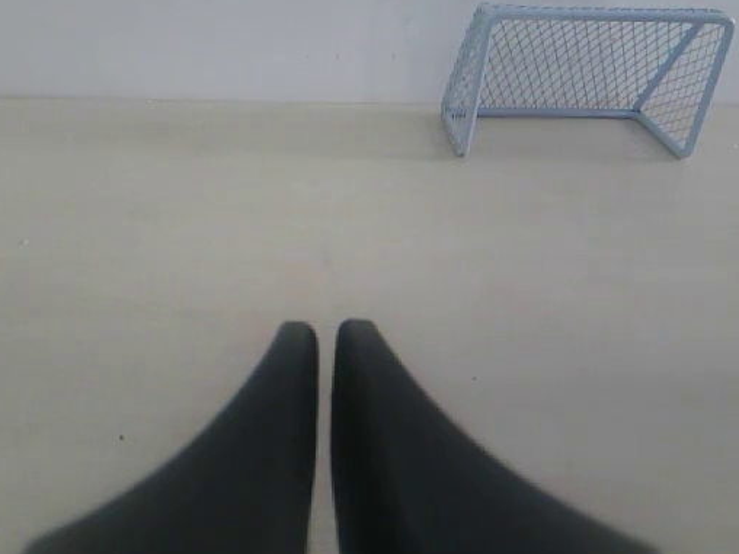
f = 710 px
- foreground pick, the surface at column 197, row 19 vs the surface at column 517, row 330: the surface at column 517, row 330
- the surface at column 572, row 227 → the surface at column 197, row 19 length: 380 mm
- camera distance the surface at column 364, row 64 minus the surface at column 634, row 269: 187 mm
